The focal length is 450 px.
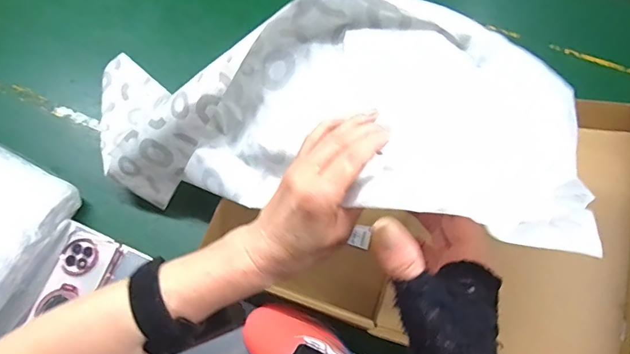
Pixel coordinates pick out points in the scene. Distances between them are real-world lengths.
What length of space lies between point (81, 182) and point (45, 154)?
95 millimetres

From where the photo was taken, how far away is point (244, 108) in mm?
556

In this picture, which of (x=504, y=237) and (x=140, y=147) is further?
(x=140, y=147)

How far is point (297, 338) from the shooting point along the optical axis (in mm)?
536

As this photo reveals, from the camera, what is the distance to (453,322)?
0.825ft

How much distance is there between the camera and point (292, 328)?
546 millimetres

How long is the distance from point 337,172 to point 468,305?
0.118 m

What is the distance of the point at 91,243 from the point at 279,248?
434mm

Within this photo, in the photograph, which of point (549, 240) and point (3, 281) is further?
point (3, 281)

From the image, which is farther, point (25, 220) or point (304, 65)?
point (25, 220)

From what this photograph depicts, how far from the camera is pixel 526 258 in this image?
48.2 centimetres

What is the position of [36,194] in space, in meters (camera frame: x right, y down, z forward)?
(-0.393, 0.024, 0.651)

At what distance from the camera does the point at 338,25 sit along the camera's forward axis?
0.473m

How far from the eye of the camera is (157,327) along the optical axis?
31.3 cm

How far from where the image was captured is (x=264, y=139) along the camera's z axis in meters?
0.527

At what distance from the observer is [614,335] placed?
0.428 meters

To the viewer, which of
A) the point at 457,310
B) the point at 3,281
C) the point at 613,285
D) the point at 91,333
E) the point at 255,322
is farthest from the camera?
the point at 3,281

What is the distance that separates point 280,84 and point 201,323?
28.2cm

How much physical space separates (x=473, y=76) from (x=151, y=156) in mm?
441

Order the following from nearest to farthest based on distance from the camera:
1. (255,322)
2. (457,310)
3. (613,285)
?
(457,310) < (613,285) < (255,322)

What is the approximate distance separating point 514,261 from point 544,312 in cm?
5.8

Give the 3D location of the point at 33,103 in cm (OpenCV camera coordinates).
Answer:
(-49.3, -13.0, 80.4)

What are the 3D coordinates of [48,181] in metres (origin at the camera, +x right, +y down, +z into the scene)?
(-0.388, 0.006, 0.670)
